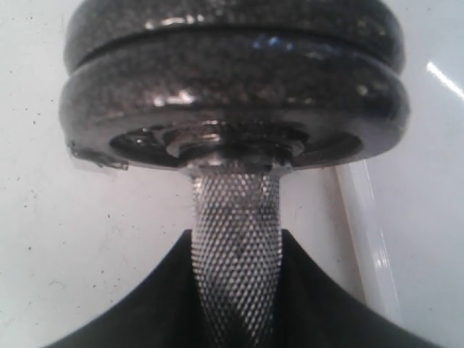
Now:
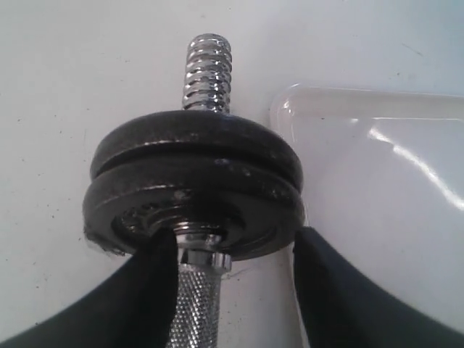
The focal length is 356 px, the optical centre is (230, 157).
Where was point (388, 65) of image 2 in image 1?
out of view
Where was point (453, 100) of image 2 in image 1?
out of view
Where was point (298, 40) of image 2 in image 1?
out of view
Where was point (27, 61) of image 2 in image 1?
out of view
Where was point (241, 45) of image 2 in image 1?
out of view
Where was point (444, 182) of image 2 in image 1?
out of view
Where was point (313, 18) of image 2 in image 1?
out of view
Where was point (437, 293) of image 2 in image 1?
out of view
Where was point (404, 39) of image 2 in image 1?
out of view
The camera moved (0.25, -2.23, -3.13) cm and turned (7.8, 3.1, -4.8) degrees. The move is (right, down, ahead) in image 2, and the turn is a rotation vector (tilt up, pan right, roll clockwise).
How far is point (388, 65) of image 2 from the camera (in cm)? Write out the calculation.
In image 1: out of view, so can't triangulate
Estimated depth ≈ 29.3 cm
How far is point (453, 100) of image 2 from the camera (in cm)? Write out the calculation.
In image 1: out of view, so can't triangulate
Estimated depth ≈ 29.1 cm
